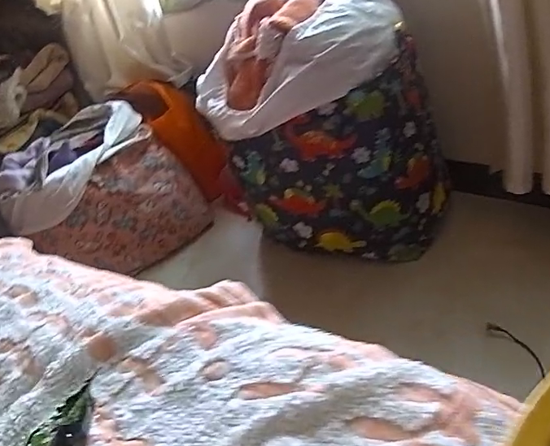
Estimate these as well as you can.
farther from camera: the spot at [339, 14] than the spot at [302, 238]? Return JSON.
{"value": false}
Is the spot at [137, 132] nearer to the camera than the spot at [56, 171], or the other way round? Return JSON.
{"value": "spot at [56, 171]"}
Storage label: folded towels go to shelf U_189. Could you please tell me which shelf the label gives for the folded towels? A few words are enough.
Shelf U_189
What's the depth to the point at pixel [59, 435]? Use m. No need to be exact. Return JSON.
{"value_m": 0.2}
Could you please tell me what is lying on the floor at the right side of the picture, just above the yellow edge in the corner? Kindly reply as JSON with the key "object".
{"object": "dark cable"}
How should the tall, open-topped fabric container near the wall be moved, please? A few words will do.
Keep it upright, supporting the base
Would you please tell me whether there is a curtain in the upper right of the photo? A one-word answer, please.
Yes
Please compute the straight-line distance between the spot at [302, 238] and the spot at [359, 387]. Use m. No need to be exact. Return JSON.
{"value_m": 1.0}
